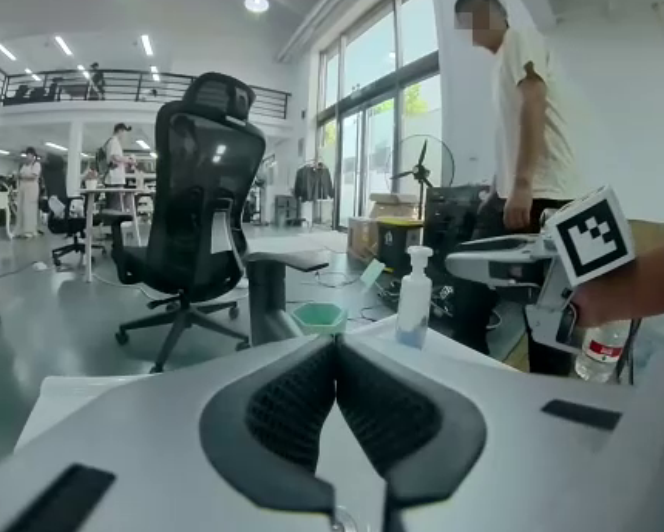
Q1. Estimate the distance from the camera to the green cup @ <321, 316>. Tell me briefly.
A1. Looks like 13.0 in.

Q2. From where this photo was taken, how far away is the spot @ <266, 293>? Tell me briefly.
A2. Depth: 9.7 in.

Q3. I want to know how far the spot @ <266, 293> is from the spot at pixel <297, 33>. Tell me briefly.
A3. Roughly 275.6 in.

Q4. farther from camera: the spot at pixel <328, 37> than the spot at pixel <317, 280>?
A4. yes

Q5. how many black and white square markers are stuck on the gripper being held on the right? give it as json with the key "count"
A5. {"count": 1}

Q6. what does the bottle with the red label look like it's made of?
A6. it looks like it's made of clear plastic.

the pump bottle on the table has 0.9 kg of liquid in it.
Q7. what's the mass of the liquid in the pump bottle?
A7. the liquid in the pump bottle has a mass of 0.9 kg.

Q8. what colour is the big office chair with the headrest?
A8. black

